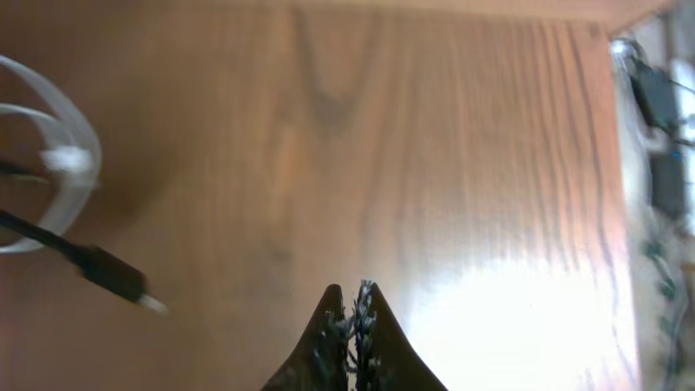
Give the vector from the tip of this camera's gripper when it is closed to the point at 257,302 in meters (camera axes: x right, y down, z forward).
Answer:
(-0.058, 0.039, 0.143)

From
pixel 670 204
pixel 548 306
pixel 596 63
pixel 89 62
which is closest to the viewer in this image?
pixel 89 62

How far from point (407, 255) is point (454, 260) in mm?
36

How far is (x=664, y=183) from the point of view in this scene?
1059 mm

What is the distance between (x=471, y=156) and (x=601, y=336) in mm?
172

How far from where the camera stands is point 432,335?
25.2cm

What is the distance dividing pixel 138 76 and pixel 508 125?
0.276 meters

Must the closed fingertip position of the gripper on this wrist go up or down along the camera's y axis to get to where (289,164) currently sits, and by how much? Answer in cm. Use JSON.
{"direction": "up", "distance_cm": 5.6}

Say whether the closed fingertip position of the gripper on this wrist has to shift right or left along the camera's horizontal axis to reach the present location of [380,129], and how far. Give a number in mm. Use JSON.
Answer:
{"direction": "right", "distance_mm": 27}

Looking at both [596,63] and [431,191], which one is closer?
[431,191]

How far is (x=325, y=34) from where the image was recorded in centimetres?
26.3

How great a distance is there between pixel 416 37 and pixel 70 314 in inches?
12.13

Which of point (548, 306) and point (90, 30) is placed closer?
point (90, 30)

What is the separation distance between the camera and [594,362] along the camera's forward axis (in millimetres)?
268

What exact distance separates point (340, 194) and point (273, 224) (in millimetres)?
51

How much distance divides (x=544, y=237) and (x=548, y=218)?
1.5 centimetres

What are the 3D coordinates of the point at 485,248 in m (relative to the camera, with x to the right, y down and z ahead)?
(0.107, 0.041, 0.264)

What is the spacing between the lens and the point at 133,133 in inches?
9.35

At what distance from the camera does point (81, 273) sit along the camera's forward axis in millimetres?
224

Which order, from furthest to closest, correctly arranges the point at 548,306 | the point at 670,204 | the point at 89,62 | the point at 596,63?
the point at 670,204 > the point at 596,63 > the point at 548,306 > the point at 89,62

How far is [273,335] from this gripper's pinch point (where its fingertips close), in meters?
0.162

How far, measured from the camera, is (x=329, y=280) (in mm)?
246

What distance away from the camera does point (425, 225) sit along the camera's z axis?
26.0 cm

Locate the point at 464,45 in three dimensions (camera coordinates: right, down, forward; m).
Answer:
(0.095, -0.118, 0.278)

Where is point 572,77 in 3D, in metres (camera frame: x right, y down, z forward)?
(0.190, -0.097, 0.290)

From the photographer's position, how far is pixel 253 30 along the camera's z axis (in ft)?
0.840
